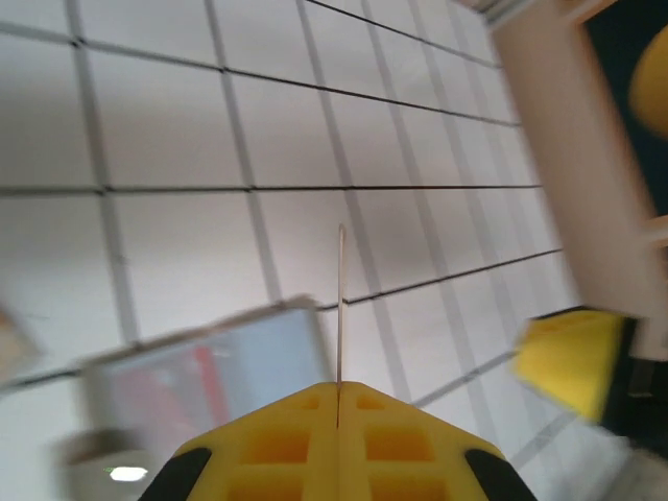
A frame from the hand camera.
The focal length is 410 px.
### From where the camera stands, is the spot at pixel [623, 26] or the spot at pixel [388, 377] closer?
The spot at pixel [388, 377]

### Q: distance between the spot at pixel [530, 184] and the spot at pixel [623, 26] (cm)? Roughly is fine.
About 24 centimetres

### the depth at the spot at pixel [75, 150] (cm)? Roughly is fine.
About 24 centimetres

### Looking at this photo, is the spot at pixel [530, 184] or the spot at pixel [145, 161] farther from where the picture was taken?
The spot at pixel [530, 184]

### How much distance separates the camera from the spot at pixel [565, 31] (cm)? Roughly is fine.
About 63 centimetres

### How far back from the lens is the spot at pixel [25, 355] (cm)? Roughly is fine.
About 20 centimetres

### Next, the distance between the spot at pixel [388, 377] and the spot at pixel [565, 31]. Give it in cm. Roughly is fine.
About 61 centimetres

